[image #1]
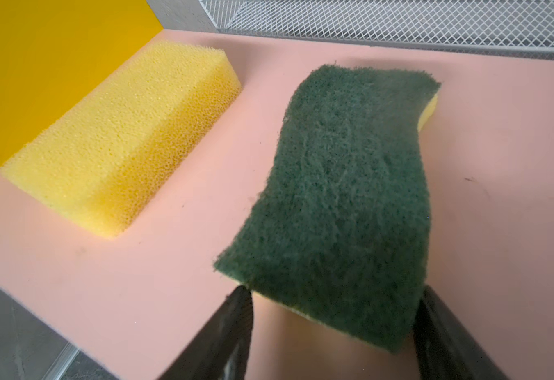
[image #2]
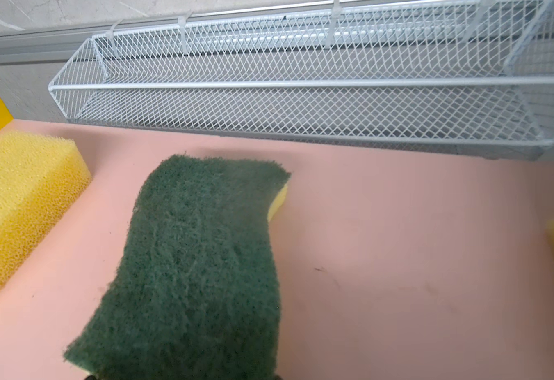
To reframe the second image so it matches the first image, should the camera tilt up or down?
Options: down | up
down
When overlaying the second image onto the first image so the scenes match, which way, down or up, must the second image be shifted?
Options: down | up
up
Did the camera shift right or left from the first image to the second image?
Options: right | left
right
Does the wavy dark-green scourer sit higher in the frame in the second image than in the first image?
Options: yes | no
no
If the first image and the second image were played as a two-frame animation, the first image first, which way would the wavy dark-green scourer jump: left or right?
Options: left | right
left
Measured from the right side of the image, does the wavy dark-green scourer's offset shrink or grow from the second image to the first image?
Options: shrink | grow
shrink
